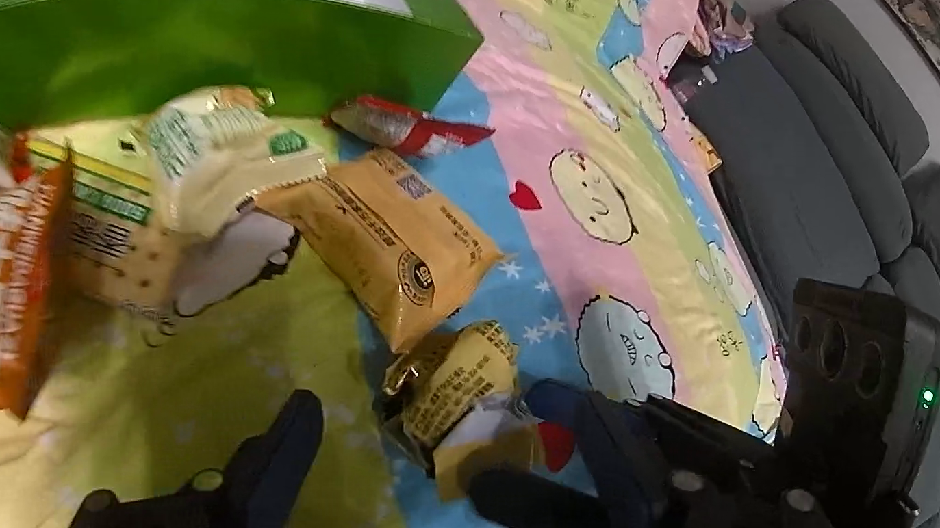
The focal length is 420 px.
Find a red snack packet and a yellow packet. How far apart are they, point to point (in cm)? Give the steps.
Red snack packet: at (402, 130), depth ~ 19.8 cm
Yellow packet: at (402, 247), depth ~ 15.6 cm
Gap in the image plane ~ 6.4 cm
Depth gap = 19.8 - 15.6 = 4.2 cm
Total distance = sqrt(gap in the image plane**2 + depth gap**2) = sqrt(6.4**2 + 4.2**2) = 7.7 cm
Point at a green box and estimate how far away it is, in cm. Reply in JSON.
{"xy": [300, 24], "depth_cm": 16.4}
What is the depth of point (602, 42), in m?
0.597
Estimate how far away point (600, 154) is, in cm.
37.3
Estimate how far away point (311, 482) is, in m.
0.127
